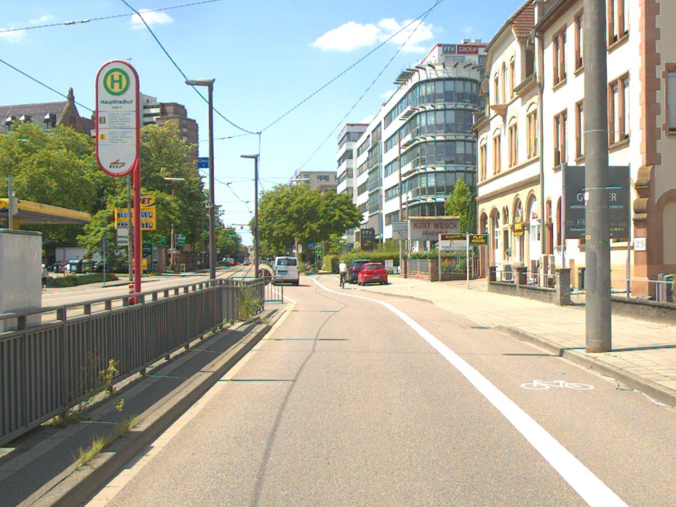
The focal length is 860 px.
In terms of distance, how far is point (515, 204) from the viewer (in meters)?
44.8

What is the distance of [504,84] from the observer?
47.3 metres

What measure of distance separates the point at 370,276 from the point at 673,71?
3146 cm

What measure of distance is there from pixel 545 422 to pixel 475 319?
14.4 metres

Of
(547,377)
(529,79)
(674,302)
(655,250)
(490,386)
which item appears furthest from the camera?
(529,79)

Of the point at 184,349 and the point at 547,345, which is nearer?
the point at 184,349

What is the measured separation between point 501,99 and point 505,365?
37.0 m

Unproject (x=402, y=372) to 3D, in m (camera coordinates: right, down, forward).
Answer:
(0.88, 1.54, 11.62)

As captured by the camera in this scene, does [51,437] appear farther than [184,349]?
No

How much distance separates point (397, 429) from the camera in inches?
307

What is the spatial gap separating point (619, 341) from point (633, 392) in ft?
15.5

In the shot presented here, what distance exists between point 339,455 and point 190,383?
11.1ft

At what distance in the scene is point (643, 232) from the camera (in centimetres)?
2642

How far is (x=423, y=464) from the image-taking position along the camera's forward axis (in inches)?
255

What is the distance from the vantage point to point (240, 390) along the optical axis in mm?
10010

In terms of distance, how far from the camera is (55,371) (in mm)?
7061

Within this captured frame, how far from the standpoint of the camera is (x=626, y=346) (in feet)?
45.0

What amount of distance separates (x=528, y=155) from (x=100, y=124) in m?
33.3

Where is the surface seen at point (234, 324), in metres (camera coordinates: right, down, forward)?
(-2.19, 1.43, 18.21)

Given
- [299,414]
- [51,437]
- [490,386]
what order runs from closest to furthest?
[51,437] < [299,414] < [490,386]

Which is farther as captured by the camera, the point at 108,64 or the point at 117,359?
the point at 108,64

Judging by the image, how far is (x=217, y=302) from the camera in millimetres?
15973

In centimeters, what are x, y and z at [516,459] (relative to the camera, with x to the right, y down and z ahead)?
(139, 153, 664)
